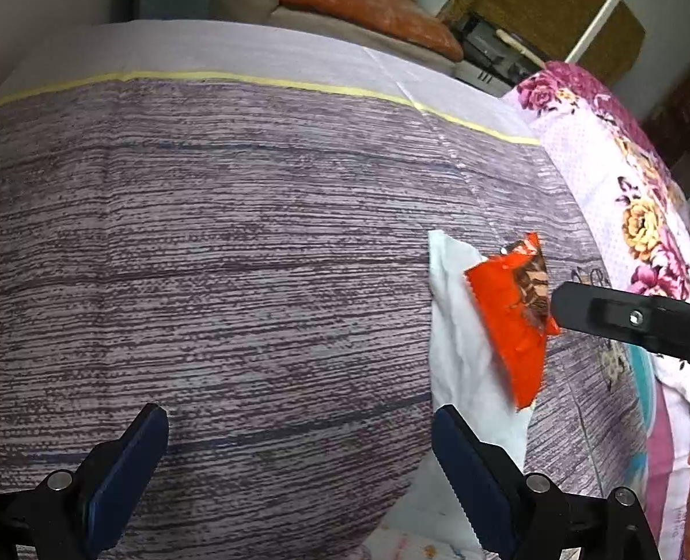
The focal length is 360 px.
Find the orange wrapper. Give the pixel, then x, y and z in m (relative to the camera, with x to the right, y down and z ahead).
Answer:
(515,315), at (0.081, 0.015, 0.154)

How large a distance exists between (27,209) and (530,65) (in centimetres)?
183.8

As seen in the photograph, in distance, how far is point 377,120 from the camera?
273 millimetres

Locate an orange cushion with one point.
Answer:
[365, 4]

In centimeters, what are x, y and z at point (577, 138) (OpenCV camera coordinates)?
(51.4, -31.6, 60.4)

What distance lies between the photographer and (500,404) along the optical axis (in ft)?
0.565

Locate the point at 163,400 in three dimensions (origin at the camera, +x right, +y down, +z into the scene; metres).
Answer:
(-0.070, 0.046, 0.118)

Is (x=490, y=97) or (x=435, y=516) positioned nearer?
(x=435, y=516)

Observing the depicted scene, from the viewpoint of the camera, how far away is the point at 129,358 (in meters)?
0.120

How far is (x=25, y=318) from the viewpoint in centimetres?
10.6

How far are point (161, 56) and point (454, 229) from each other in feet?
0.885

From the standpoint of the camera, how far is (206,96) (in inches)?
8.37

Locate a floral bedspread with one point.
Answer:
(653, 217)

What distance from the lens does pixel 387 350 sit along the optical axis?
0.170m

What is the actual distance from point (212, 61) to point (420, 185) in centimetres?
19.7

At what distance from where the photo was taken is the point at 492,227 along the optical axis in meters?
0.262

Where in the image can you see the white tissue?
(463, 344)

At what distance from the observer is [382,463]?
140mm

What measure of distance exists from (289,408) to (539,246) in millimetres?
151

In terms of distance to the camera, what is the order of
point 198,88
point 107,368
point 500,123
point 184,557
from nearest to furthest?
point 184,557 → point 107,368 → point 198,88 → point 500,123

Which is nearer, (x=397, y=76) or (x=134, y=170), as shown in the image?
(x=134, y=170)
